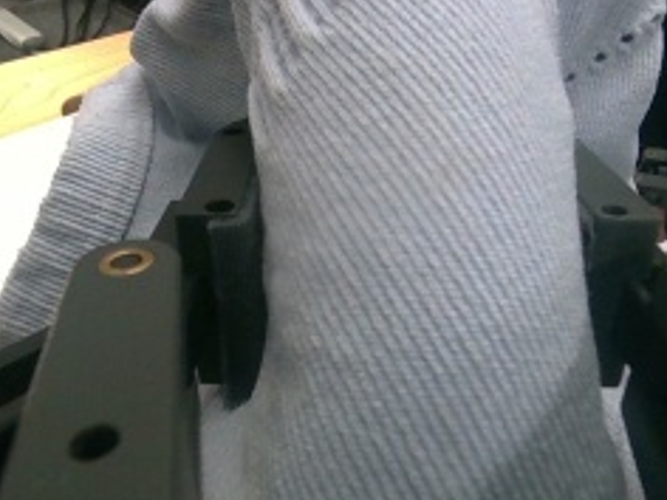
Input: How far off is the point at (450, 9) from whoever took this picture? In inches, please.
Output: 3.0
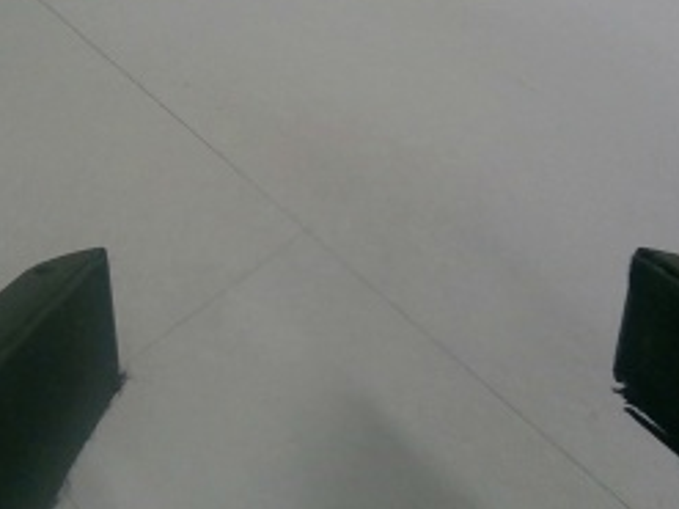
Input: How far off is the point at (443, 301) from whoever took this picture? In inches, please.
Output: 6.8
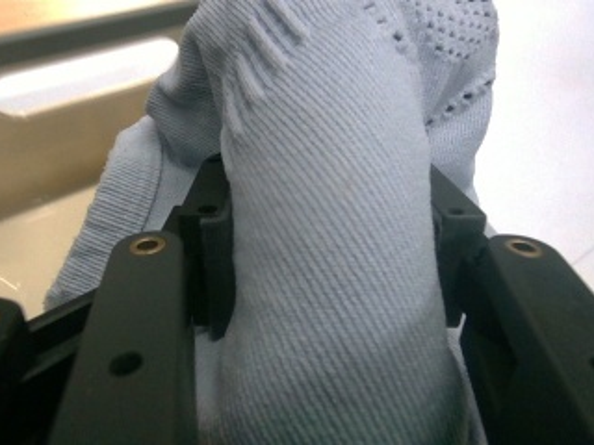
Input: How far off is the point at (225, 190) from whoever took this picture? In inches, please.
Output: 3.6
